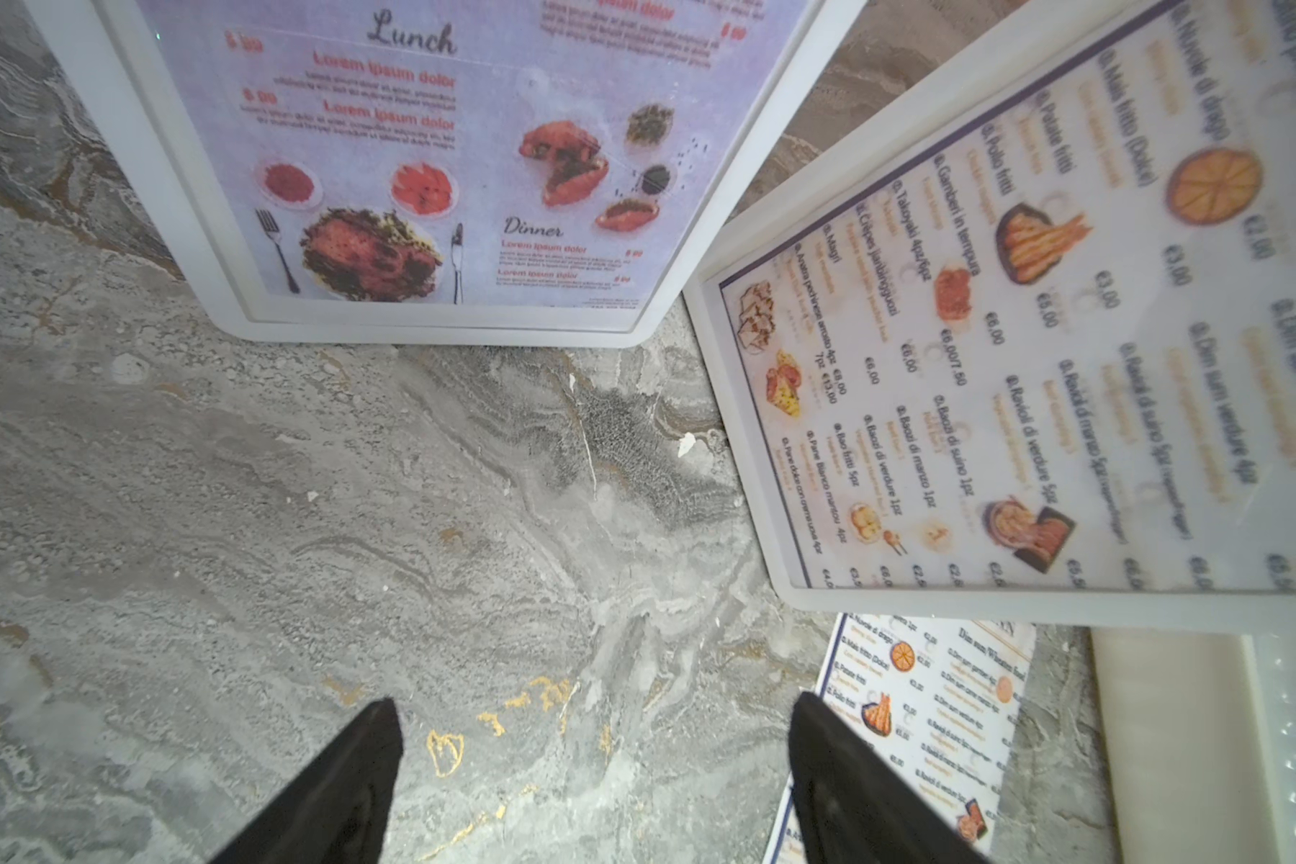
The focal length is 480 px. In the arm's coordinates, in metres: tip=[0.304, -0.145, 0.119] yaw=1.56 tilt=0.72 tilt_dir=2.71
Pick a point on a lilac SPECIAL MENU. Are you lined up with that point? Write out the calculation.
Lilac SPECIAL MENU: pixel (436, 150)
Where the gripper would land if it went straight down: (503, 624)
Offset right in the image: about -0.034 m
Offset up in the image: about 0.124 m
Image right, in the arm's axes = (cos(yaw), sin(yaw)) = (cos(1.56), sin(1.56)) = (0.011, 1.000)
Image up, in the arm's axes = (-sin(yaw), cos(yaw)) = (-1.000, 0.011)
Move = offset right * image right + offset up * image up = -0.034 * (0.011, 1.000) + 0.124 * (-1.000, 0.011) = (-0.124, -0.033) m
Target = tip + move = (0.304, -0.145) + (-0.124, -0.033) = (0.180, -0.178) m
Length of the move = sqrt((-0.124)^2 + (-0.033)^2) = 0.128 m
Lined up (within 0.02 m)? 0.128 >= 0.02, so no
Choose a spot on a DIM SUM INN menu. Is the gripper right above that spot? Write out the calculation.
DIM SUM INN menu: pixel (999, 338)
Where the gripper would land if it went straight down: (503, 624)
Offset right in the image: about 0.134 m
Offset up in the image: about 0.088 m
Image right, in the arm's axes = (cos(yaw), sin(yaw)) = (cos(1.56), sin(1.56)) = (0.011, 1.000)
Image up, in the arm's axes = (-sin(yaw), cos(yaw)) = (-1.000, 0.011)
Move = offset right * image right + offset up * image up = 0.134 * (0.011, 1.000) + 0.088 * (-1.000, 0.011) = (-0.087, 0.135) m
Target = tip + move = (0.304, -0.145) + (-0.087, 0.135) = (0.217, -0.010) m
Length of the move = sqrt((-0.087)^2 + 0.135^2) = 0.161 m
Lined up (within 0.02 m)? 0.161 >= 0.02, so no
